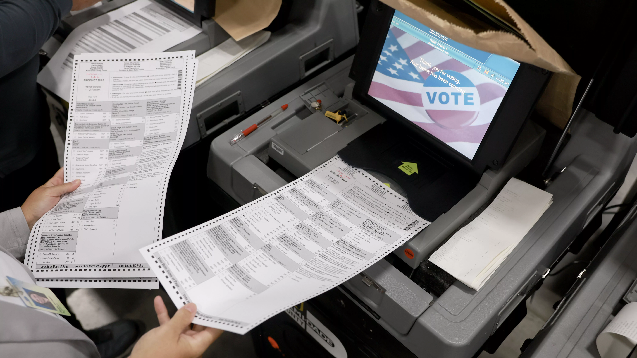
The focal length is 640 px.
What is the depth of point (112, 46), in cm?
114.4
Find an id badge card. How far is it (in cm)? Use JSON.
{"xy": [37, 297], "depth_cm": 82.6}
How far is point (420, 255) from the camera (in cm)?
89.1
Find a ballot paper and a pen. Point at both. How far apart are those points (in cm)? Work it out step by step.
Ballot paper: at (282, 247), depth ≈ 88.8 cm
Pen: at (256, 125), depth ≈ 105.9 cm
Gap across the image ≈ 19.1 cm
Depth gap = 105.9 − 88.8 = 17.1 cm
Total distance = √(gap across the image² + depth gap²) = √(19.1² + 17.1²) = 25.6 cm
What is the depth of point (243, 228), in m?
0.91
